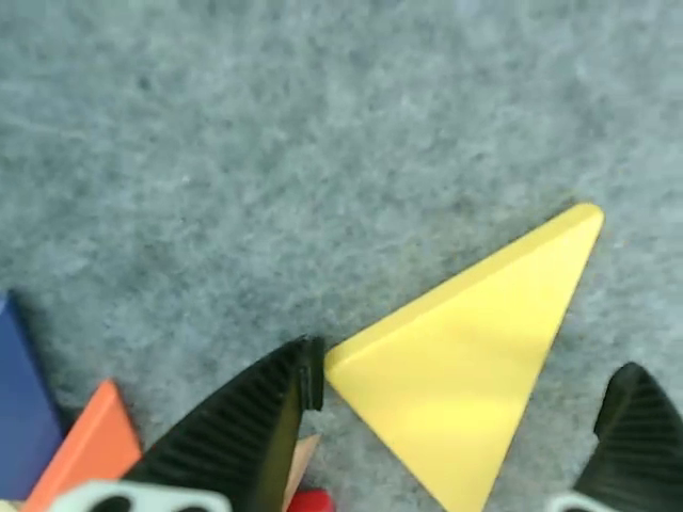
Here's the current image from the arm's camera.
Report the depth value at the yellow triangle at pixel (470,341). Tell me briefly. Approximately 4.2 inches.
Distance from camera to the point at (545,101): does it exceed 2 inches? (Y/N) Y.
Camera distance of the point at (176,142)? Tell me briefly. About 3.9 inches from the camera.
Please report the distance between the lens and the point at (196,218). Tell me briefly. Close to 4.1 inches.
